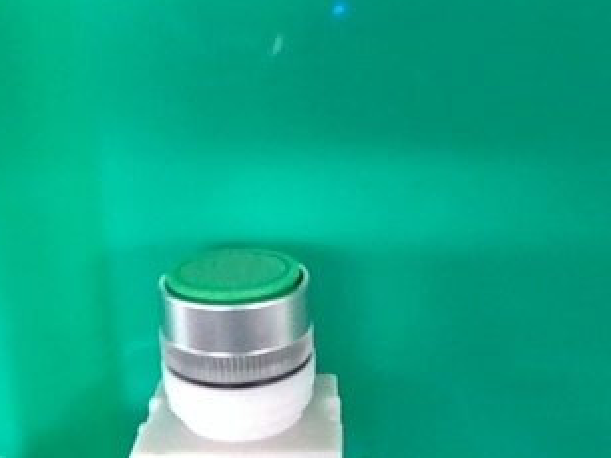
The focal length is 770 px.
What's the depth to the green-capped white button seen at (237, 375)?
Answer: 12.9 centimetres
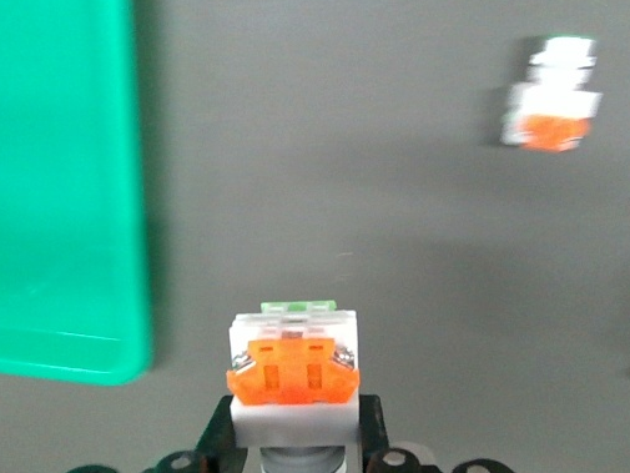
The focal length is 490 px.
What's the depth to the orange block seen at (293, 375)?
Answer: 13.6 centimetres
